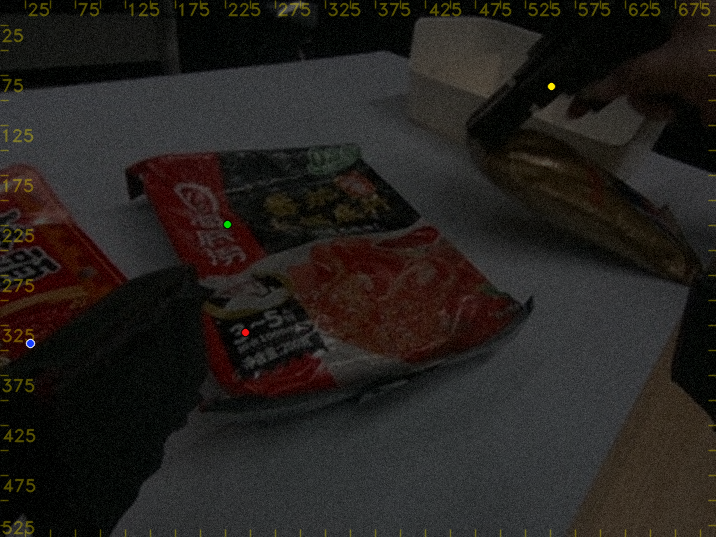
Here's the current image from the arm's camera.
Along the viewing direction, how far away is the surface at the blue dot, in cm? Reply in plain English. That's 19.8 cm.
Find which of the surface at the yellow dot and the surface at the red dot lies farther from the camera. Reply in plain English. The more distant is the surface at the yellow dot.
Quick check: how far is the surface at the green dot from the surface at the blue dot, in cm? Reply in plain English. About 10.5 cm.
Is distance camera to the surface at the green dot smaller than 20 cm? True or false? false
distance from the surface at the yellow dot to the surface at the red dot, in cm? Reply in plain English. Looks like 22.4 cm.
